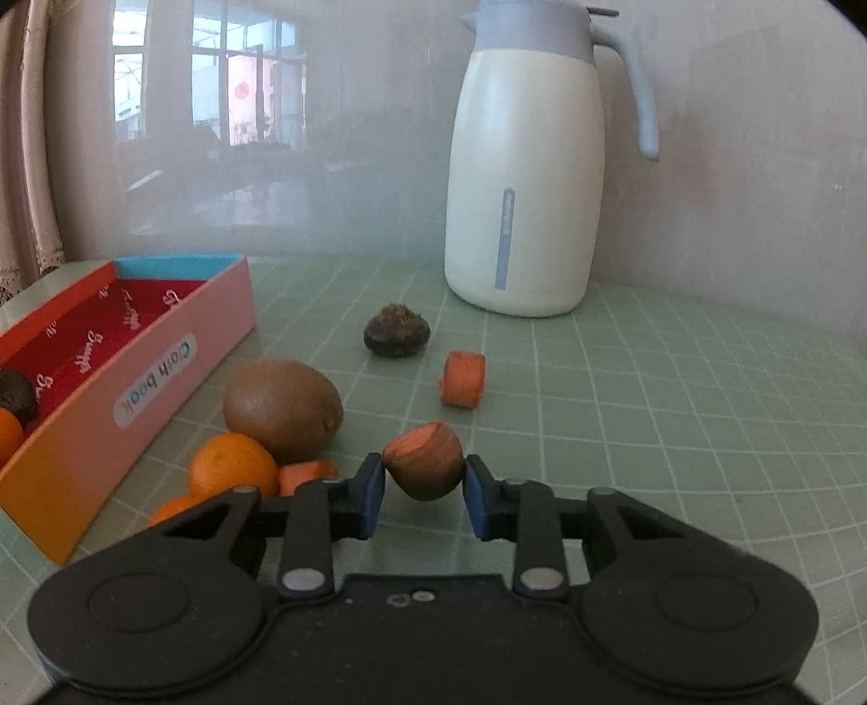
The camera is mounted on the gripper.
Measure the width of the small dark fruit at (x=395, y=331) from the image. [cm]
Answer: approx. 3.7 centimetres
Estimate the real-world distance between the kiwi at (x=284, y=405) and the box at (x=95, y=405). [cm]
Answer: approx. 9.9 centimetres
